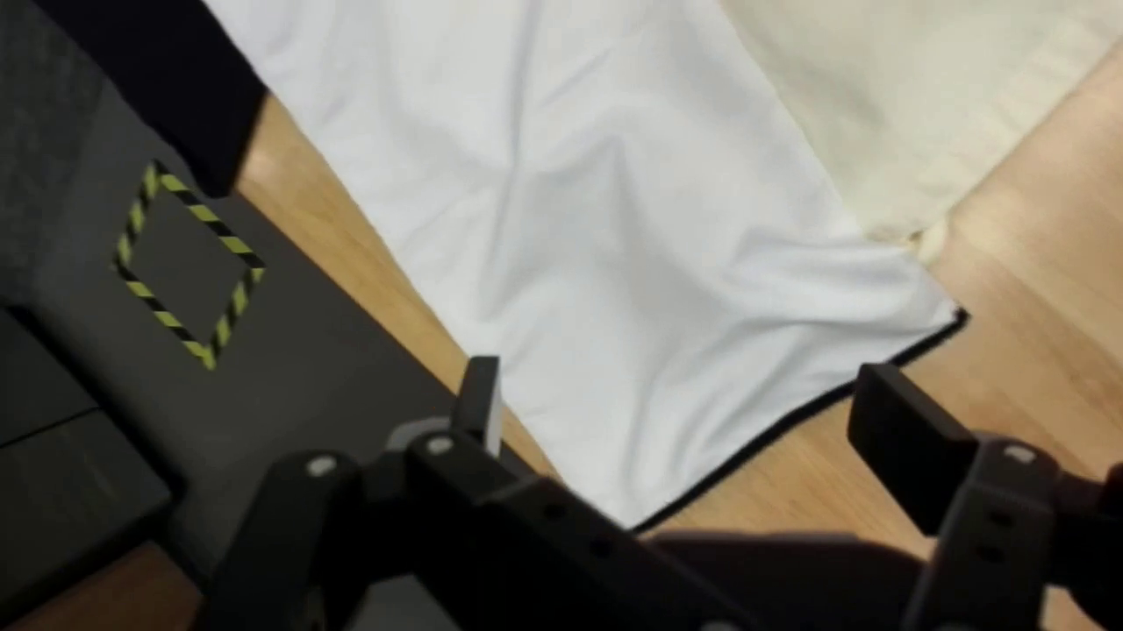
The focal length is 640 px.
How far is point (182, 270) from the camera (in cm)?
183.2
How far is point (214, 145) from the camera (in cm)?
53.9
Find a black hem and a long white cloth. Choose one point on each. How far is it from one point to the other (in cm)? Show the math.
Black hem: at (781, 424), depth ≈ 41.9 cm
Long white cloth: at (597, 220), depth ≈ 43.5 cm
Gap in the image plane ≈ 18.0 cm
Depth gap = 43.5 − 41.9 = 1.6 cm
Total distance = √(gap in the image plane² + depth gap²) = √(18.0² + 1.6²) = 18.1 cm
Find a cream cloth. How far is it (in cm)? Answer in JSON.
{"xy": [912, 105], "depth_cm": 34.4}
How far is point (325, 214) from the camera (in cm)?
52.2
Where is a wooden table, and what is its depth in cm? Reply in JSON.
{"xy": [1053, 229], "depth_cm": 34.4}
